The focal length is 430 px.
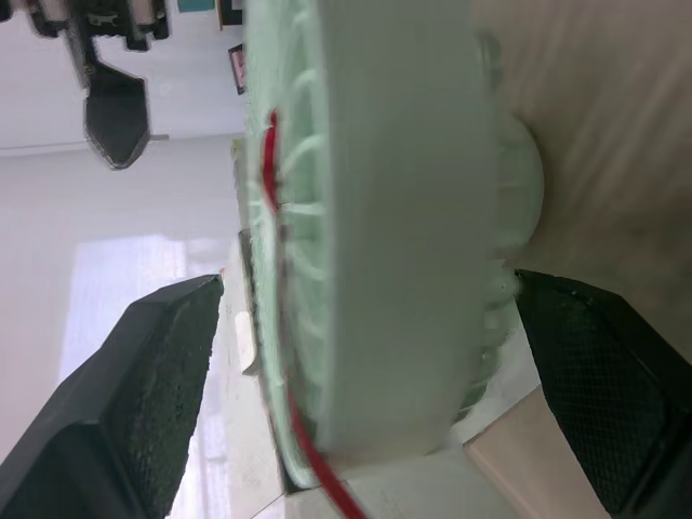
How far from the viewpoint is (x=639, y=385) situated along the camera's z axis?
6.1 cm

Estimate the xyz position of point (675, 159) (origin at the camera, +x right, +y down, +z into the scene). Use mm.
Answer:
(62, -19, 80)

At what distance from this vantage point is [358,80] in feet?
0.190

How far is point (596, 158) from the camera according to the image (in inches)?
3.79

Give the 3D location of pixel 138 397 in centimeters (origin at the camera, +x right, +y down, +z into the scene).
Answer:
(-3.0, 2.0, 6.1)

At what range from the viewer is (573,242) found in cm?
10.7

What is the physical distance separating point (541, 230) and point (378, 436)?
75 mm

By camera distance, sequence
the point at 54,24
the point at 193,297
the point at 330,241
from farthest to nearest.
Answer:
the point at 54,24, the point at 193,297, the point at 330,241

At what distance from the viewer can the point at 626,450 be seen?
6.4 centimetres

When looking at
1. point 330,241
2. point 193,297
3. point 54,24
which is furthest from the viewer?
point 54,24

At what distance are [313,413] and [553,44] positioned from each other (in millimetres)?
101

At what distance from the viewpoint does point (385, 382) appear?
67 millimetres

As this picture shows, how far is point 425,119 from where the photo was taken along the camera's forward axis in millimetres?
61

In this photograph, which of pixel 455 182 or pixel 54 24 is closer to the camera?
pixel 455 182

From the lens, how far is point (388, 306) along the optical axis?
6.2 centimetres

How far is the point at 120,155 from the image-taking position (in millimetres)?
196

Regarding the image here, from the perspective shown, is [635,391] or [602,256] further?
[602,256]

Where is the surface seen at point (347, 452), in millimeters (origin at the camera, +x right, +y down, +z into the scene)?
(0, 34, 75)

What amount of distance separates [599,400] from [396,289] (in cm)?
4.1

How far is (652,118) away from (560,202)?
30 mm

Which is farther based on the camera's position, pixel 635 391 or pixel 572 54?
pixel 572 54

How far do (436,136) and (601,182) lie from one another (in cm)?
5.7

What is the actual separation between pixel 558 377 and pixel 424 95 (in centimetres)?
5.9
